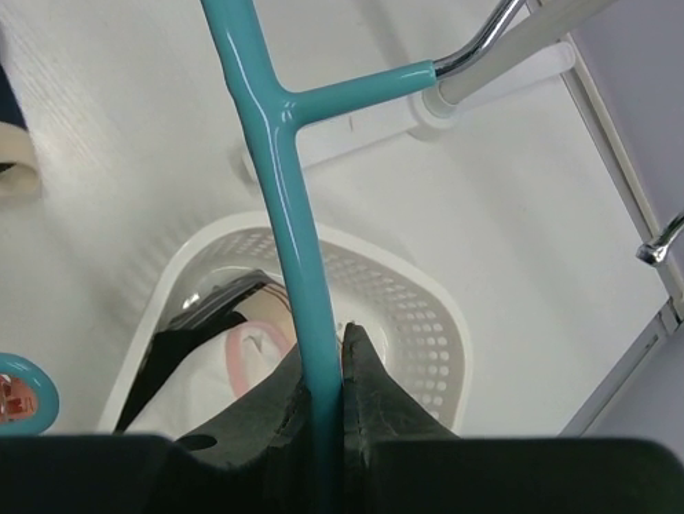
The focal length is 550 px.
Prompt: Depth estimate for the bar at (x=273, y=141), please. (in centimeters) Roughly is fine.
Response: The depth is 8 centimeters.

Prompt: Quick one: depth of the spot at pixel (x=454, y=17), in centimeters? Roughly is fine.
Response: Maybe 52 centimeters.

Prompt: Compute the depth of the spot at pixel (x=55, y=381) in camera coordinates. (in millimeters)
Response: 367 millimeters.

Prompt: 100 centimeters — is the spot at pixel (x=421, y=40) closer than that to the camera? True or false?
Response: true

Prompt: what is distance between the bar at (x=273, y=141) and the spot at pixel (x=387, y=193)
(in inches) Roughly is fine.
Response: It's about 16 inches.

